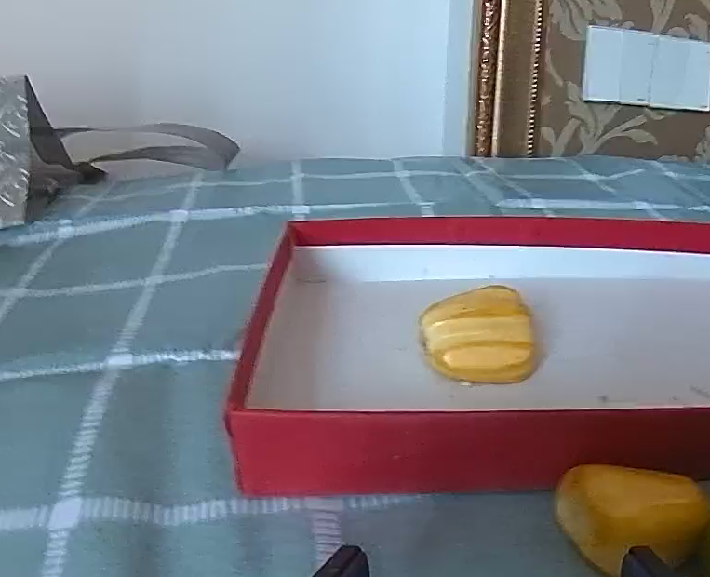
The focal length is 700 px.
Distance of the spot at (410, 434) from the lens, in metres? Reply in plain English.
0.204 m, roughly.
Please report how much more distance separates the camera from the spot at (303, 211) than from the spot at (173, 478). (Unit: metres) Reply in plain English.
0.271 m more distance.
Compute the norm of the vector from the spot at (410, 434) to the spot at (475, 134). (Unit: metres) Reply in plain English.
Somewhere around 0.592 m.
How far from the camera would you say the spot at (428, 511) is, in metres? Reply in plain English.
The camera is 0.210 m from the spot at (428, 511).
Can you estimate how far the spot at (303, 211) is from the spot at (408, 285), in metres? Reply in plain English.
Somewhere around 0.153 m.
